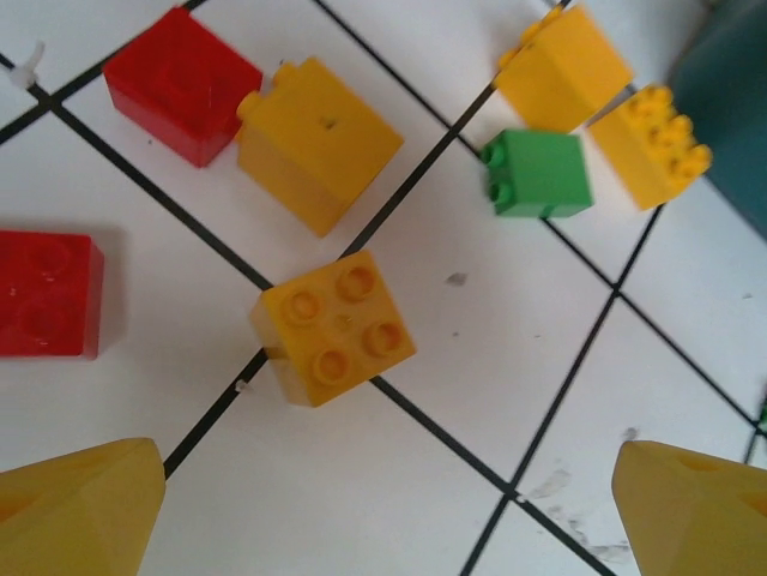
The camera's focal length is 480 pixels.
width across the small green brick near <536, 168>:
1.6 inches
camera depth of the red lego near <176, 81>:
5.4 inches
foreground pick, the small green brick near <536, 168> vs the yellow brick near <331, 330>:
the yellow brick
